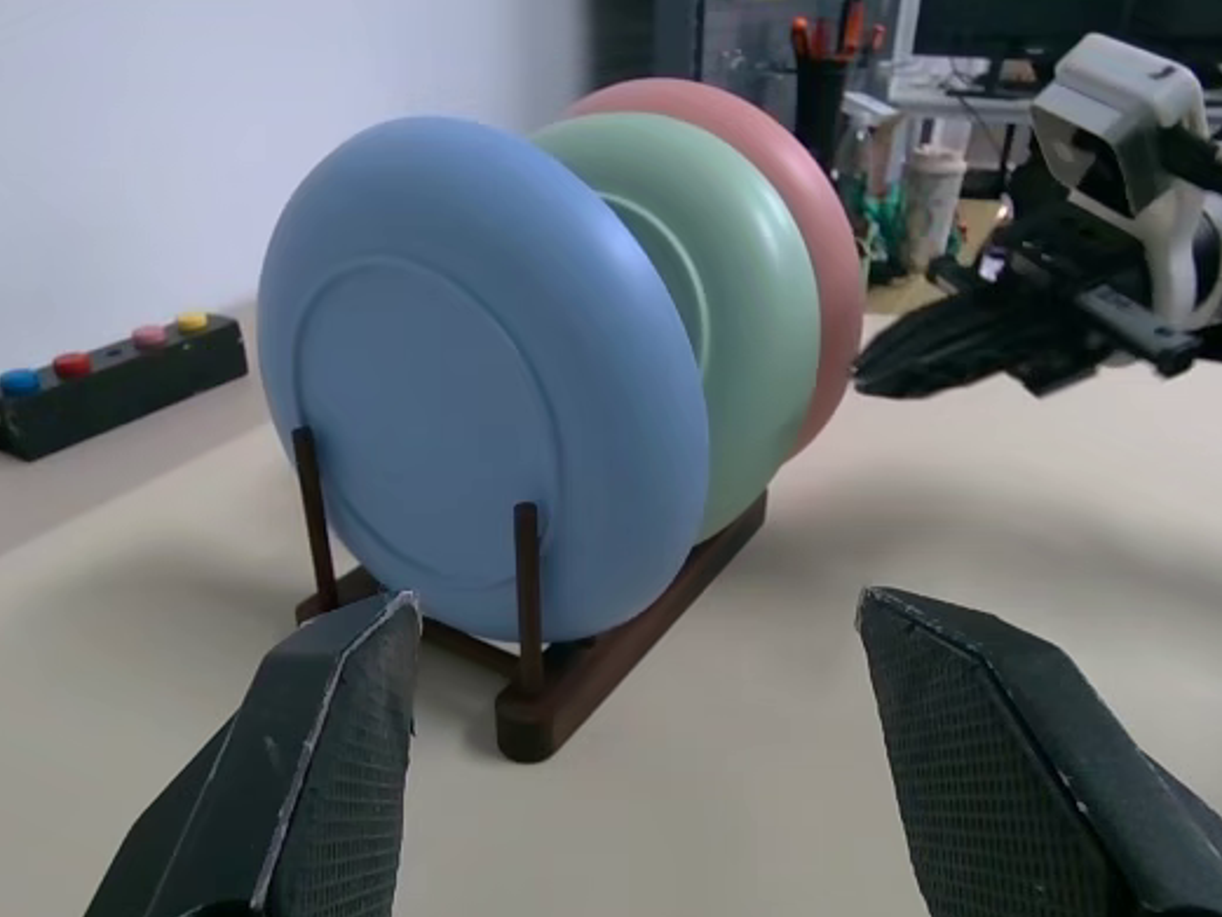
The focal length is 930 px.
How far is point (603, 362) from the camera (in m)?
0.246
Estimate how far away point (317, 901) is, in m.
0.066
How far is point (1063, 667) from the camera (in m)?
0.075
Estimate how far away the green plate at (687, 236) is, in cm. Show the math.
Real span ≈ 12.9 cm
Edge pixels: (636, 113), (782, 463)
Span in pixels = √((782 - 636)² + (463 - 113)²) = 379 px
Depth = focal length · real span / span in pixels = 930 · 12.9 / 379 = 31.7 cm
